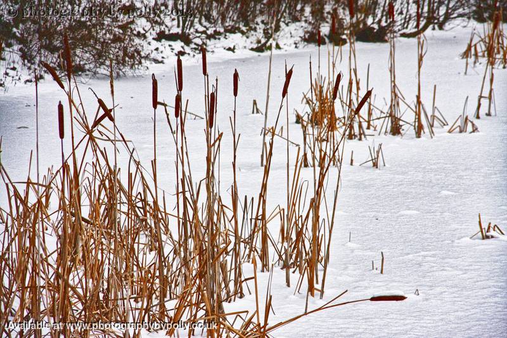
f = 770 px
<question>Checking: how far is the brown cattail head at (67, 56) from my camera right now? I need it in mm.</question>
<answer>Around 3062 mm.</answer>
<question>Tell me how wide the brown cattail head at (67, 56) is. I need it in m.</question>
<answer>It measures about 0.020 m.</answer>
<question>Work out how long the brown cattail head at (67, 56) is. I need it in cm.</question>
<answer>Around 19.4 cm long.</answer>
